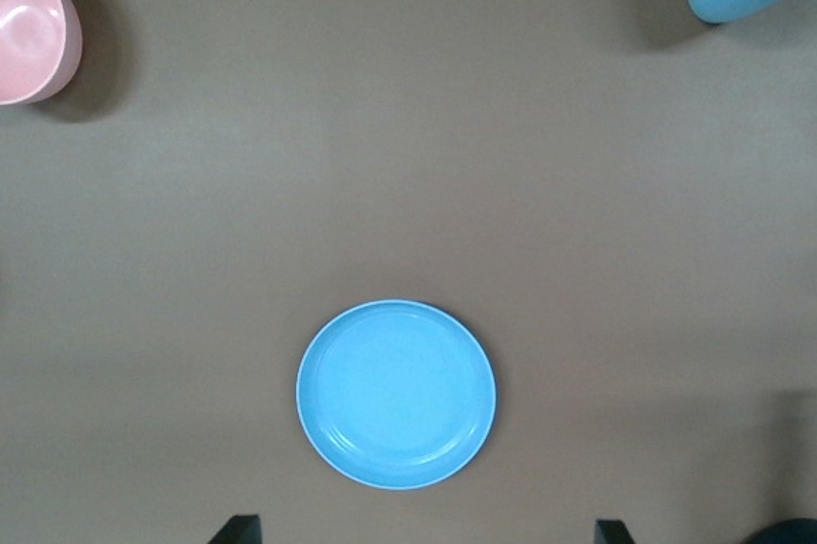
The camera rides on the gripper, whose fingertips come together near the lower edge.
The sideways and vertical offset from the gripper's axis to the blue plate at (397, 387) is 6.0 centimetres to the left and 4.9 centimetres down.
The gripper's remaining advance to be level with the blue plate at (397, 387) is 41.0 centimetres.
